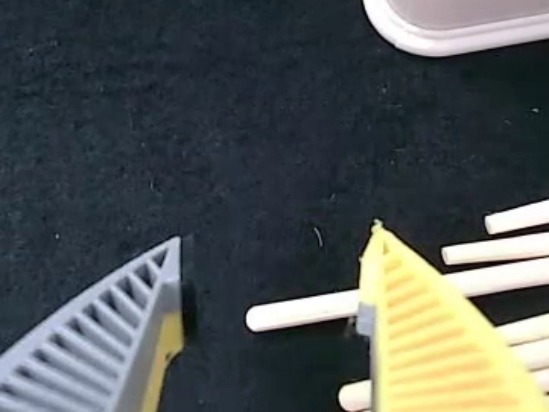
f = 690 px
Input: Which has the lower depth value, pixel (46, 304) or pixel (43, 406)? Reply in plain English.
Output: Pixel (43, 406) sits closer.
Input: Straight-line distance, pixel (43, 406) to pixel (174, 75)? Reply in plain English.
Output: Looks like 0.112 meters.
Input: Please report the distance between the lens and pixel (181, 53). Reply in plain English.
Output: Estimated at 0.185 meters.
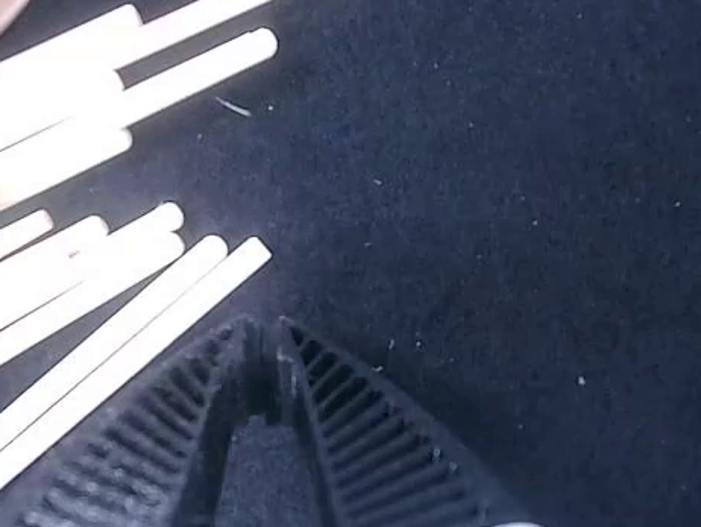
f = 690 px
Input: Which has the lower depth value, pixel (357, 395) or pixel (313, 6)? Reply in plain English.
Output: Pixel (357, 395) sits closer.
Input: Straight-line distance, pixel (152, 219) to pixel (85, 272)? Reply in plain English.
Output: Looks like 0.017 meters.
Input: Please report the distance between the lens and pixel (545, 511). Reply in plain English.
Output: Estimated at 0.132 meters.
